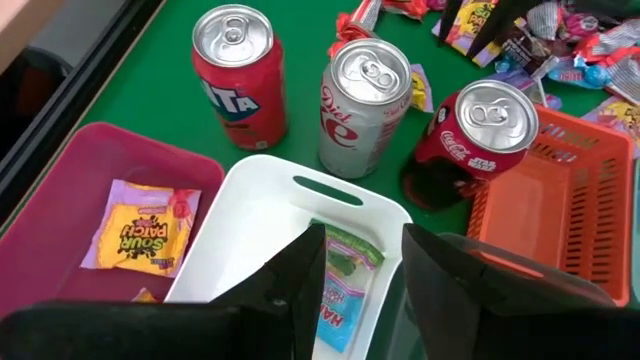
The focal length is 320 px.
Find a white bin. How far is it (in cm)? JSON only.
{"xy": [259, 209], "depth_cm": 28.6}
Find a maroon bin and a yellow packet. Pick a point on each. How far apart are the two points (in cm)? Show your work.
Maroon bin: pixel (60, 200), depth: about 24.9 cm
Yellow packet: pixel (140, 235), depth: about 27.4 cm
Offset in the image plane: about 5.8 cm
Depth offset = 27.4 - 24.9 = 2.5 cm
Straight-line distance = sqrt(offset in the image plane^2 + depth offset^2) = sqrt(5.8^2 + 2.5^2) = 6.3 cm
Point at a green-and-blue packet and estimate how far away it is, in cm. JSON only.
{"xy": [344, 275], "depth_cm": 26.6}
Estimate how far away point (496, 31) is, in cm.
28.2
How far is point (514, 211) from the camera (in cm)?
31.2
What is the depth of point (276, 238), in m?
0.286
